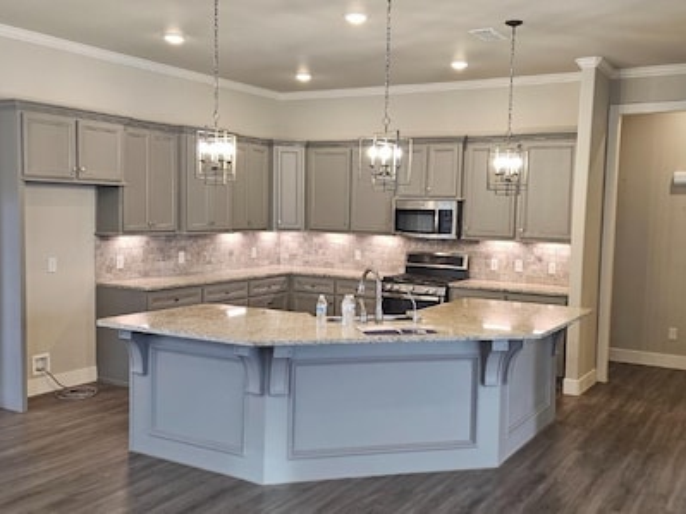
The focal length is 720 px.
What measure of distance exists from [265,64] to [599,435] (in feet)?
14.6

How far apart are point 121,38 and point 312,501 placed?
4.11 meters

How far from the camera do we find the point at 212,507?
391 centimetres

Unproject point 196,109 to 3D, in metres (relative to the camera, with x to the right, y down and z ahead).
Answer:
(-1.52, -1.54, 7.58)

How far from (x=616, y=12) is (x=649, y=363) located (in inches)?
168

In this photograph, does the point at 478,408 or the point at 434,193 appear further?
the point at 434,193

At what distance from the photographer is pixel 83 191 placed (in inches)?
253

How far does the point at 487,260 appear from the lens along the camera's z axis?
24.5 ft

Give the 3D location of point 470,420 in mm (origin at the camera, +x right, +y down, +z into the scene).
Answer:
(794, 1017, 4456)

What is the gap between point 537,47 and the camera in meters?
5.81

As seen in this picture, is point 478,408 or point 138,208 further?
point 138,208

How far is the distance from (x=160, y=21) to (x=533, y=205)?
369 centimetres

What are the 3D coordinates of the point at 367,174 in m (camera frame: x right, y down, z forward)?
(0.27, -0.90, 7.85)

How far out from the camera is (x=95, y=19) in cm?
542

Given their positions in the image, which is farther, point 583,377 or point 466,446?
point 583,377

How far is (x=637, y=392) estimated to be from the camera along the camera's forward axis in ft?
21.3

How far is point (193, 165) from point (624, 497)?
4889 millimetres

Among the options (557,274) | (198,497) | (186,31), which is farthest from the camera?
(557,274)

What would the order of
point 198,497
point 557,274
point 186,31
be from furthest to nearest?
point 557,274
point 186,31
point 198,497

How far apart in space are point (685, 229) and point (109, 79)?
5.95 m

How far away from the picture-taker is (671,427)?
5462 millimetres

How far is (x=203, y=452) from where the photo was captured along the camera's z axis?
4436 millimetres

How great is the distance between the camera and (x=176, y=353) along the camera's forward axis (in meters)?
4.47
